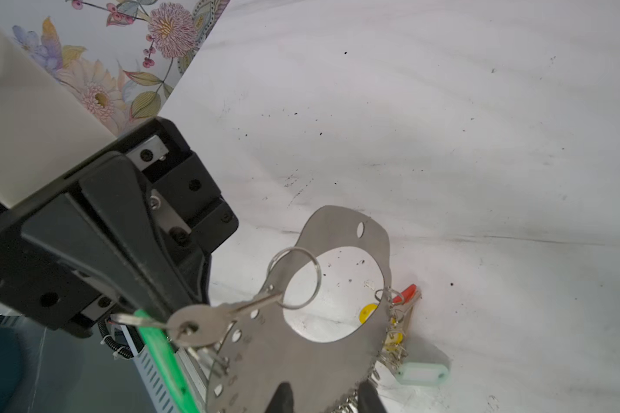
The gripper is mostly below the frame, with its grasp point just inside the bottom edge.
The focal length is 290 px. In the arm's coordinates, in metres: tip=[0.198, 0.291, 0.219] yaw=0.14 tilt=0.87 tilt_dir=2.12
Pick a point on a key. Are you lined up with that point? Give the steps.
Key: pixel (199, 322)
Spot straight below the gripper: (414, 357)
Offset right in the image ≈ -0.026 m
Offset up in the image ≈ 0.023 m
Image right, in the arm's axes = (cos(yaw), sin(yaw)) = (cos(0.14), sin(0.14)) = (0.990, 0.140)
Image up, in the arm's axes = (-sin(yaw), cos(yaw)) = (-0.140, 0.990)
Move = offset right × image right + offset up × image up = -0.026 × (0.990, 0.140) + 0.023 × (-0.140, 0.990) = (-0.029, 0.019) m
Goal = tip + move = (0.198, 0.291) + (-0.029, 0.019) = (0.169, 0.310) m
Length of the move = √((-0.029)² + 0.019²) = 0.035 m
Lined up (within 0.02 m)? 0.035 ≥ 0.02, so no
